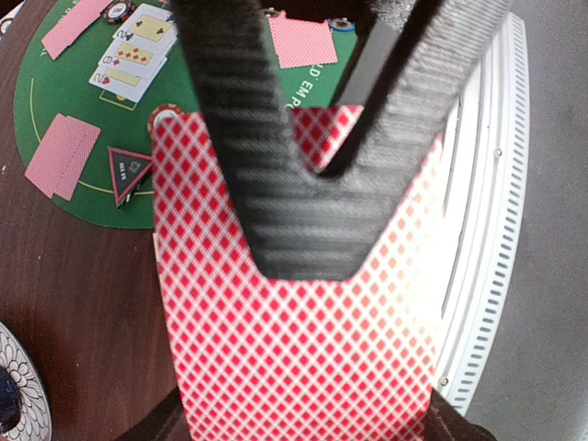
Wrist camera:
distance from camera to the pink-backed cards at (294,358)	7 centimetres.
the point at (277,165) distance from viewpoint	4 centimetres.
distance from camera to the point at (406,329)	6 centimetres.
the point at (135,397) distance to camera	27 centimetres.
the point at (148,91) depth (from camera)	29 centimetres.
